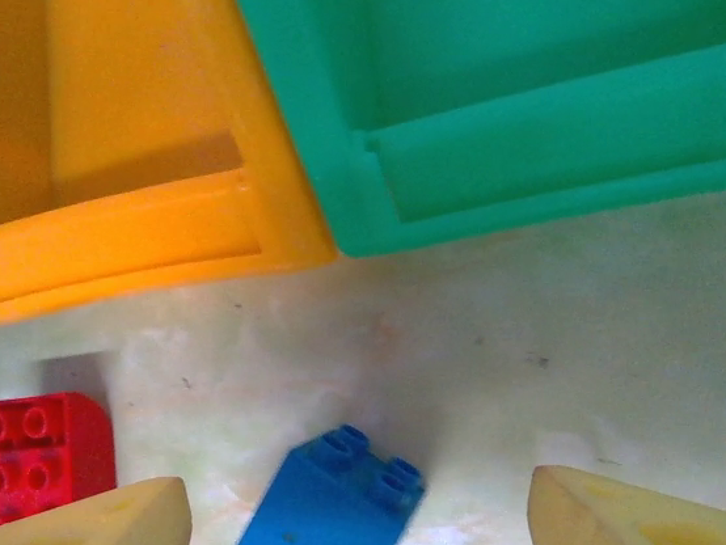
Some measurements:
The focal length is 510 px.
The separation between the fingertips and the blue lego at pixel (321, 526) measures 0.027 m.
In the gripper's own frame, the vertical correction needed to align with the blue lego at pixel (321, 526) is 0.023 m down.
